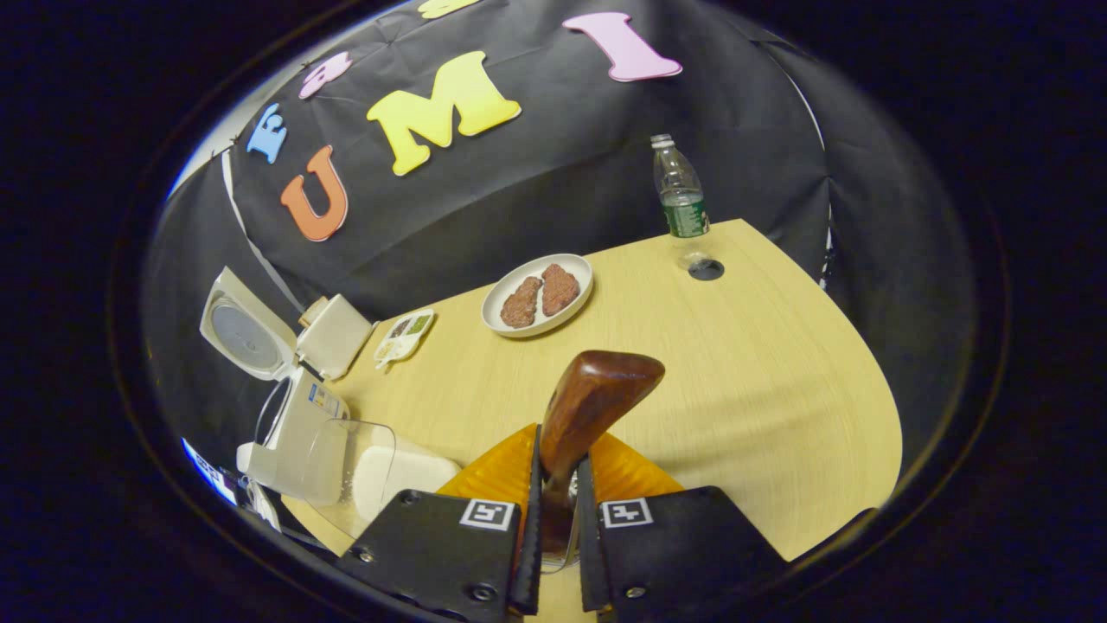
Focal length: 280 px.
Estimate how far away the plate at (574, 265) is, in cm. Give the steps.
Physical span ≈ 20.5 cm
Opposite edges: (484, 323), (591, 269)
Span in the image = sqrt((591 - 484)^2 + (323 - 269)^2) = 120 px
Depth = focal length * physical span / span in the image = 280 * 20.5 / 120 = 47.8 cm
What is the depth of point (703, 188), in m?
0.499
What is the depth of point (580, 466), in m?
0.097
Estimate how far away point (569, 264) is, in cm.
49.3
